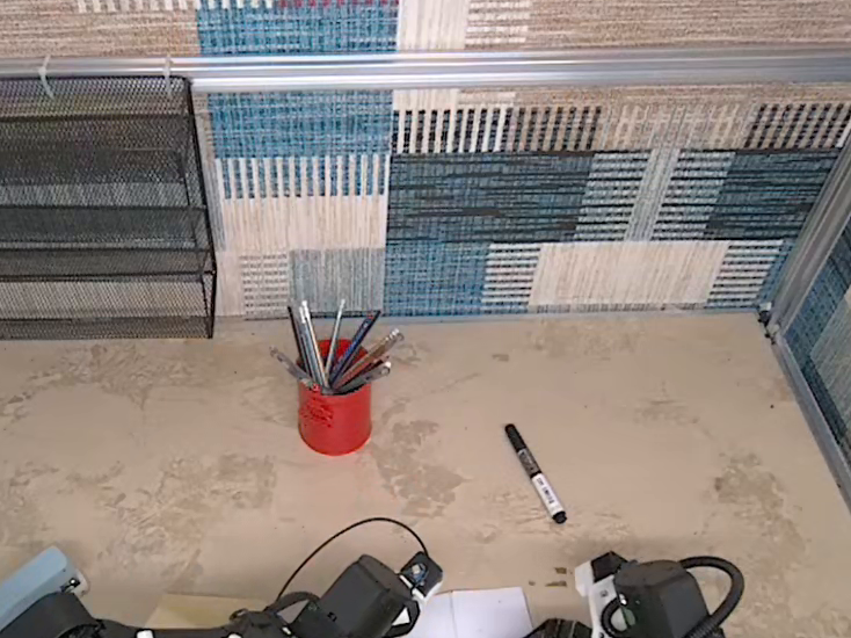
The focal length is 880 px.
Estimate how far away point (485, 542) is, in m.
1.01
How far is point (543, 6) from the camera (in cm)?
92.4
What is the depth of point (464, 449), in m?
1.10
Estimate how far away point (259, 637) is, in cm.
65.6
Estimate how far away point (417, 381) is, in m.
1.17
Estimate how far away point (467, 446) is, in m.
1.10
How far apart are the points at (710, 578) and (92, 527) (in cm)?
70.6
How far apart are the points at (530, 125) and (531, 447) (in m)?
0.39
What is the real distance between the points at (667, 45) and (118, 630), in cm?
84.0
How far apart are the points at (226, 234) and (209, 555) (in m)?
0.42
